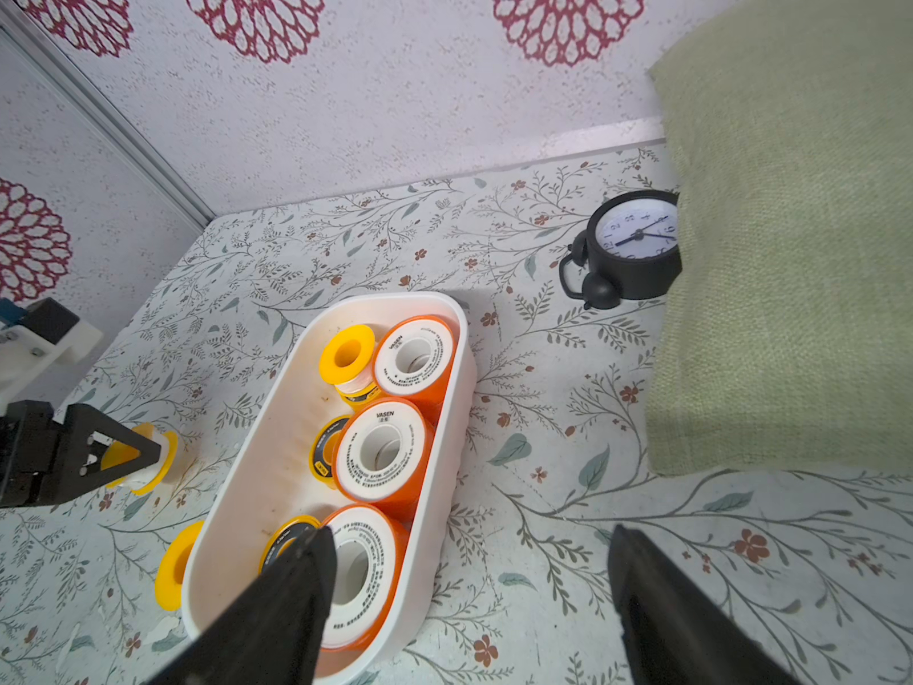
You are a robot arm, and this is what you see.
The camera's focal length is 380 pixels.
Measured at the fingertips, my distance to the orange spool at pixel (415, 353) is 235 millimetres.
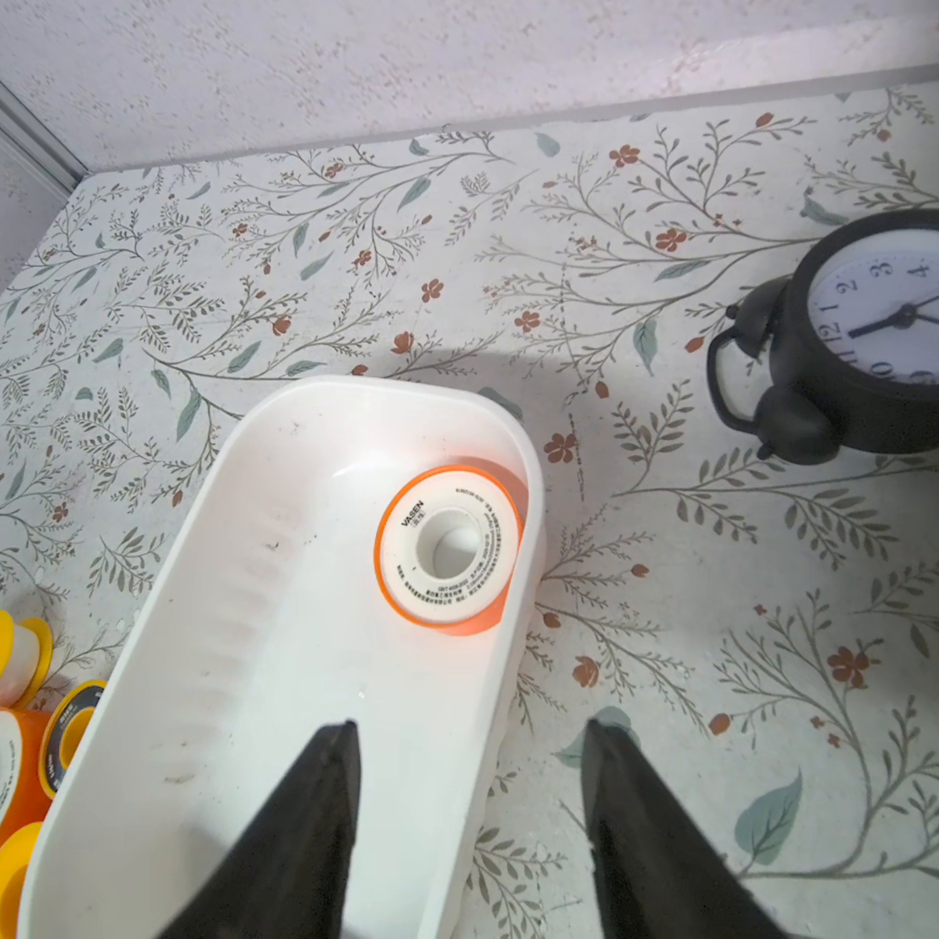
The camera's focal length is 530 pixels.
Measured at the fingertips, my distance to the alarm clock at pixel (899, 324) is 234 millimetres.
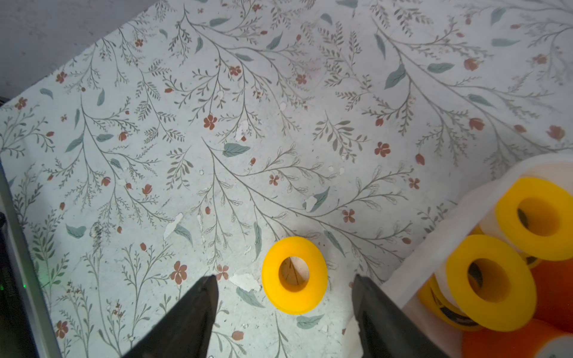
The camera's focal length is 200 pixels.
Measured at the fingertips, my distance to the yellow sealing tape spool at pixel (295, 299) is 91 millimetres.
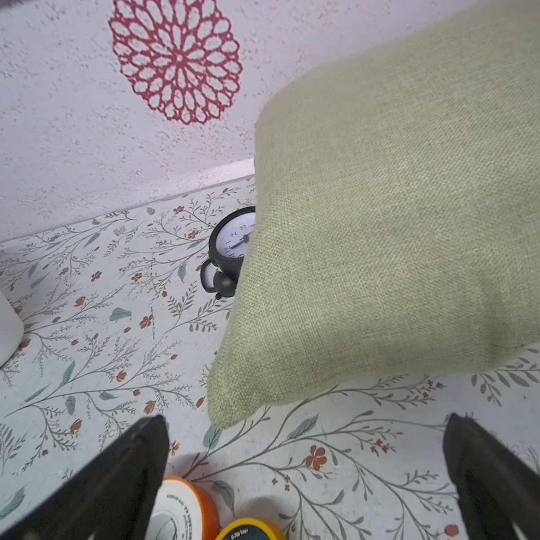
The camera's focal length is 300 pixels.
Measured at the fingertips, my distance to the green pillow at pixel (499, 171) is 173 millimetres.
